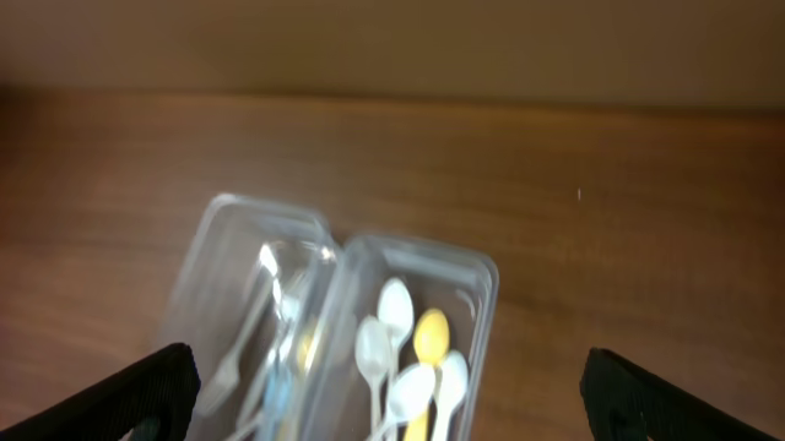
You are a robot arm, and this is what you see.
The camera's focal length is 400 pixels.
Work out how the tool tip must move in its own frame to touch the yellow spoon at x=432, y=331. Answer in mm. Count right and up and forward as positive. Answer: (+41, -190, +237)
